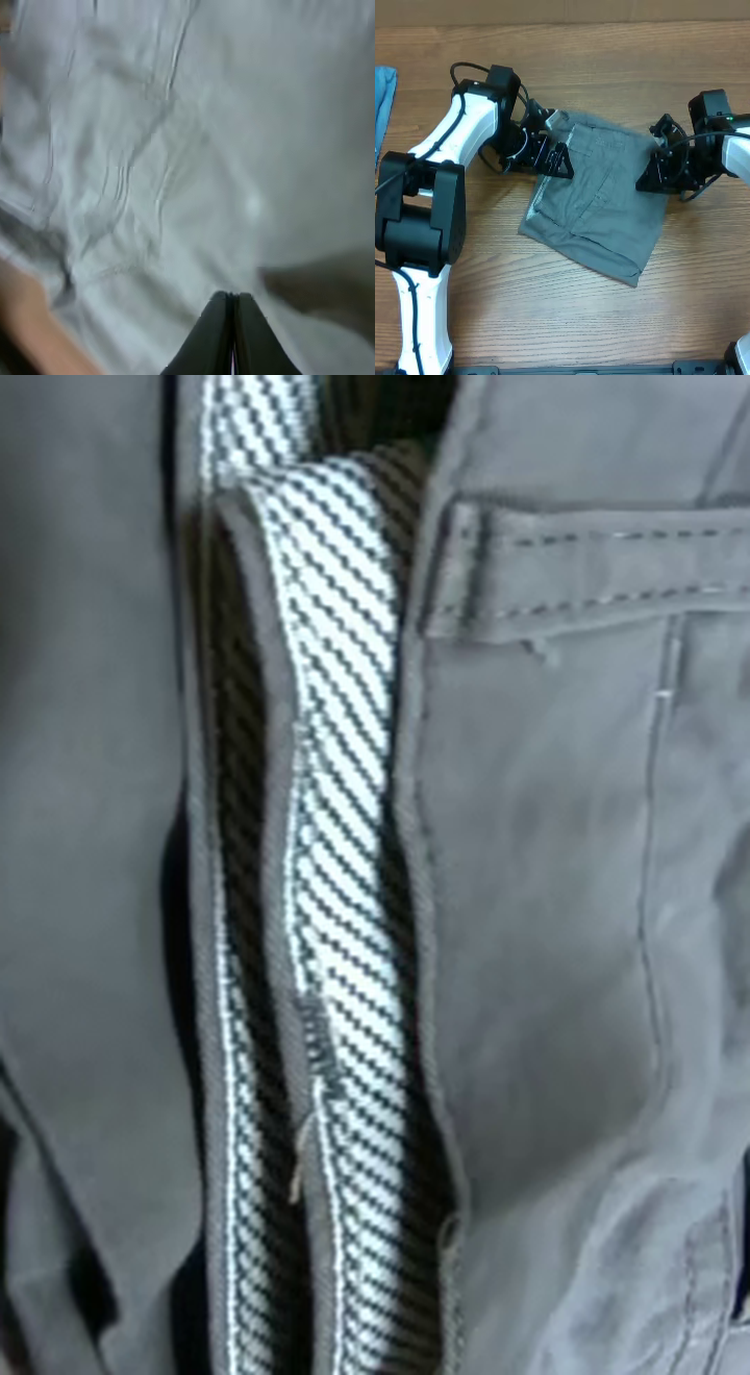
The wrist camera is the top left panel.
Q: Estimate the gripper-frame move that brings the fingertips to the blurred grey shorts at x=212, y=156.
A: Left by 7 mm; up by 27 mm; forward by 51 mm
